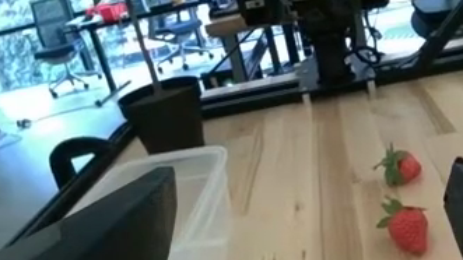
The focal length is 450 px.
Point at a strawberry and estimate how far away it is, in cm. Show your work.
Pixel: (406, 224)
Opposite edges: (397, 244), (411, 208)
Span in the image = √((411 − 397)² + (244 − 208)²) = 39 px
True span ≈ 3.1 cm
Depth = focal length × true span ÷ span in the image = 450 × 3.1 ÷ 39 = 35.8 cm
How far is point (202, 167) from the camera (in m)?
0.43
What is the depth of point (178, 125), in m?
0.63
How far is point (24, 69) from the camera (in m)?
4.46
